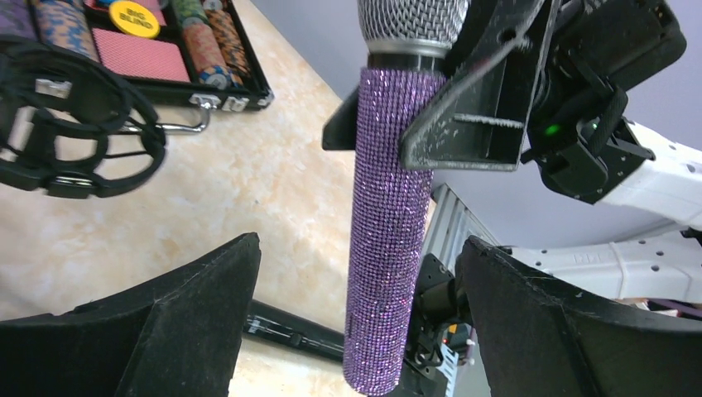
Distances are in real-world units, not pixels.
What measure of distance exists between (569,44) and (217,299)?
26.1 cm

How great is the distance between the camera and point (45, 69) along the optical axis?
0.175 m

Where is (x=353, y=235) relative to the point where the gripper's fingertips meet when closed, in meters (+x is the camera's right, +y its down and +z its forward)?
(-0.002, 0.000, 0.040)

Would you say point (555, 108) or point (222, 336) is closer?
point (222, 336)

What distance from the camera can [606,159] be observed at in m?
0.277

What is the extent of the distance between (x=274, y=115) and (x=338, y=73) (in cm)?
22.4

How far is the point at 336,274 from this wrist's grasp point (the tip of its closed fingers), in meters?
0.335

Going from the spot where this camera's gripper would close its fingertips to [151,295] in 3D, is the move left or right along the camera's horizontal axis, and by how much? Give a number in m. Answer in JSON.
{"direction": "left", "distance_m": 0.048}

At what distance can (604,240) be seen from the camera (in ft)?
2.322

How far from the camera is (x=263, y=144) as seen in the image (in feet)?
1.624

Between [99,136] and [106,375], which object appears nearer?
[106,375]

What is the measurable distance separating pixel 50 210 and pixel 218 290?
0.958 feet

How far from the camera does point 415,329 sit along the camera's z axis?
50.4 cm

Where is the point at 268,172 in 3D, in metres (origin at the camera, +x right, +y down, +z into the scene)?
(-0.118, -0.035, 0.478)

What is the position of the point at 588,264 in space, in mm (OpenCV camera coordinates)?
(268, 76, 410)

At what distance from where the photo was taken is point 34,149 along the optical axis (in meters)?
0.157

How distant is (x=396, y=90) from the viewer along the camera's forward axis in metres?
0.154

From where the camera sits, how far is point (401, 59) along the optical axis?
0.154 m

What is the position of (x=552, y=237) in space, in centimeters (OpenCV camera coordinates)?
(41.4, 8.3, 75.1)

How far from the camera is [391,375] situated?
8.18 inches

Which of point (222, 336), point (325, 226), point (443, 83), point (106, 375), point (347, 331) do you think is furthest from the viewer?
point (325, 226)

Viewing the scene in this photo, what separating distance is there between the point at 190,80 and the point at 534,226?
69.3 centimetres

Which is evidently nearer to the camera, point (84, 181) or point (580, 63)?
point (84, 181)

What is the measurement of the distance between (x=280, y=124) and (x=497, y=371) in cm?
48.2

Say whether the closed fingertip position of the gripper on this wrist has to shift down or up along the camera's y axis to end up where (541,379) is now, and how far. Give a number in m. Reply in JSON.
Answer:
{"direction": "down", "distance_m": 0.023}

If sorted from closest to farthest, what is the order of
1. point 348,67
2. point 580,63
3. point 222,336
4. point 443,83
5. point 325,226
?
point 222,336, point 443,83, point 580,63, point 325,226, point 348,67

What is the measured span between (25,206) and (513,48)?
1.241 feet
